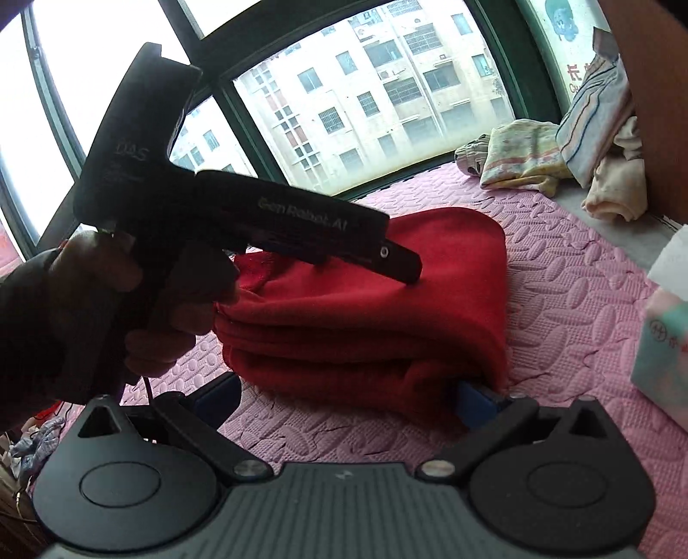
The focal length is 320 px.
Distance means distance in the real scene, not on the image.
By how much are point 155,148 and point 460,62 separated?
0.69m

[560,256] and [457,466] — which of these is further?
[560,256]

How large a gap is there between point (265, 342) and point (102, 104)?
1043 millimetres

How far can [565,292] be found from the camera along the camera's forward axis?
0.594 ft

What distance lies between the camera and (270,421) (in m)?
0.22

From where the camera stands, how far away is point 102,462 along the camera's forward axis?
46mm

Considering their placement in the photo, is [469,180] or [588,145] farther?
[469,180]

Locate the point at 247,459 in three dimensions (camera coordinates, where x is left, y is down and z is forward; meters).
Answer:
(0.020, 0.034, 0.059)

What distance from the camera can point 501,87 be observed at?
53.3cm

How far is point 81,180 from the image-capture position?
91 mm

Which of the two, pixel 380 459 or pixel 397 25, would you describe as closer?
pixel 380 459

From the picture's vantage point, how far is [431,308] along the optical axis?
126 mm

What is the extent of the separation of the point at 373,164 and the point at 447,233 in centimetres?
55.0

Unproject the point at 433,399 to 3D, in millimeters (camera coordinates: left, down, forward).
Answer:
(-38, 43, 127)

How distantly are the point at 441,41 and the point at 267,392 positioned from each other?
73.0 centimetres

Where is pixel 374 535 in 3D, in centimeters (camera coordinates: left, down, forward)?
(-0.5, 3.7, 3.9)

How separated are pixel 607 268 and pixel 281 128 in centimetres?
69.4

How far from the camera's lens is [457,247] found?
18.5cm

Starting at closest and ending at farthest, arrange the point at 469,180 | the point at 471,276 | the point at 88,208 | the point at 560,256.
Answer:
the point at 88,208 < the point at 471,276 < the point at 560,256 < the point at 469,180

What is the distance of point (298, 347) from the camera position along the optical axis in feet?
0.61

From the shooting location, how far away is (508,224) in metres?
0.29

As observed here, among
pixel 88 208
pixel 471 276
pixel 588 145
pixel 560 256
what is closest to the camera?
pixel 88 208

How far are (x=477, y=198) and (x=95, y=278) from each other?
0.42 m
